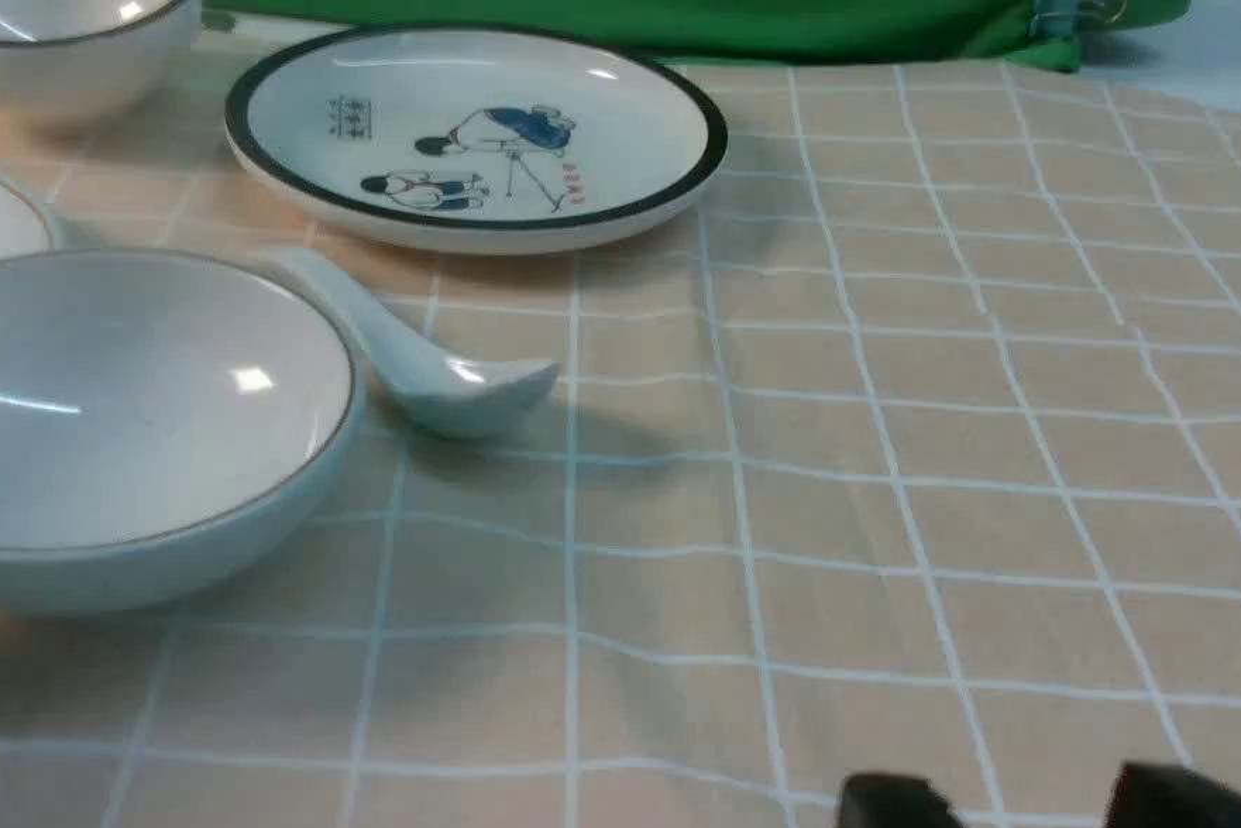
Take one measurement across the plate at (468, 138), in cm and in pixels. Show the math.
Actual size ≈ 18.5 cm
Edges: (229, 138), (725, 138)
Apparent size = 725 - 229 = 496 px
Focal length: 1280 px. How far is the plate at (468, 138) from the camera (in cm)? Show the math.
Distance from the camera = focal length · actual size / apparent size = 1280 · 18.5 / 496 = 47.7 cm
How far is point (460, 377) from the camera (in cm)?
37.5
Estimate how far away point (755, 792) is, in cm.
28.7
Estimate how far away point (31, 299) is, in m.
0.348
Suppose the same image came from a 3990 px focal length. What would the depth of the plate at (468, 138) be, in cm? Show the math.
Distance from the camera = focal length · actual size / apparent size = 3990 · 18.5 / 496 = 148.8 cm
